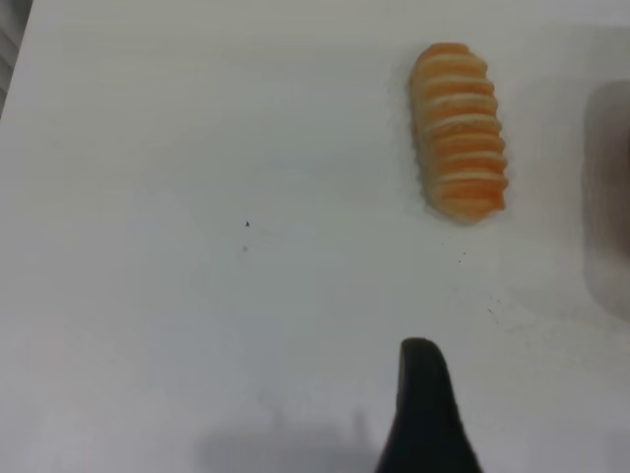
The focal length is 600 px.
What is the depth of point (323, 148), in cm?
48.7
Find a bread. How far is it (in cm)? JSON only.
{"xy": [458, 130], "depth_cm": 44.8}
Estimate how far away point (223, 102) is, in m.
0.499
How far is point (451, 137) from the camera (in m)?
0.447
